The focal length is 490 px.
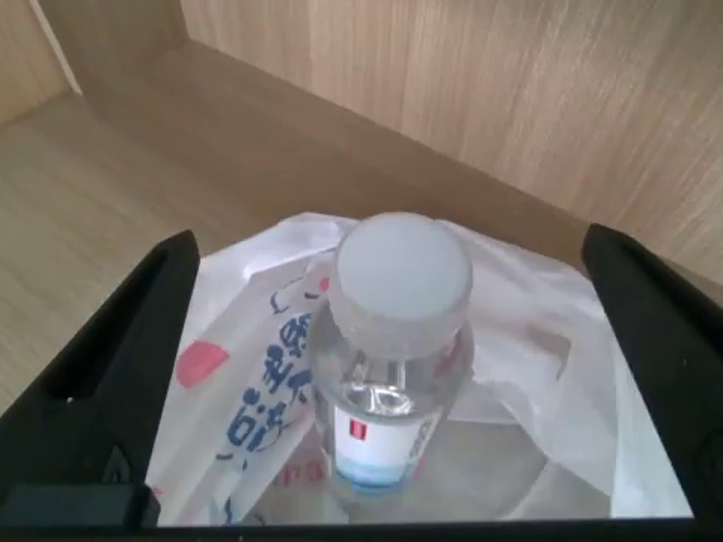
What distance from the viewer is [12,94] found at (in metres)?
0.434

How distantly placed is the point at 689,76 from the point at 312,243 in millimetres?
228

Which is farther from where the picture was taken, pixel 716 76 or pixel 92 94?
pixel 92 94

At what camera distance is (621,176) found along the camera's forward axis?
330 millimetres

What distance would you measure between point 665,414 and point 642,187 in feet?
0.930

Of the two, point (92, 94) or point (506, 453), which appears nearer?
point (506, 453)

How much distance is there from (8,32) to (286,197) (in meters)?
0.289

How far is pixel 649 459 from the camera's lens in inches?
7.30

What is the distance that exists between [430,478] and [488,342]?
0.300ft

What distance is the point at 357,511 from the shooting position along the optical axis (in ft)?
0.841

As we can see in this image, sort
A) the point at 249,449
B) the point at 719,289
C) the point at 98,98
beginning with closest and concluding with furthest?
the point at 249,449 → the point at 719,289 → the point at 98,98

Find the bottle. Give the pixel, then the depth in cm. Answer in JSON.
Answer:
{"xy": [387, 407], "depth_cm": 14.4}

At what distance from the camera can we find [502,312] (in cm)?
22.3

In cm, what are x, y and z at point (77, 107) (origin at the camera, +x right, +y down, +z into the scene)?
(-26.6, -15.3, 44.8)

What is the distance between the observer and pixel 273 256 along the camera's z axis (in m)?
0.222

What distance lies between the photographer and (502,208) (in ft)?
1.265

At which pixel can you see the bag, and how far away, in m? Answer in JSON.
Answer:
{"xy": [246, 375], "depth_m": 0.221}

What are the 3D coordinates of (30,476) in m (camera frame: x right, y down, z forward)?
(-0.042, 0.026, 0.061)

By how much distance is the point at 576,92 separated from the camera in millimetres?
310
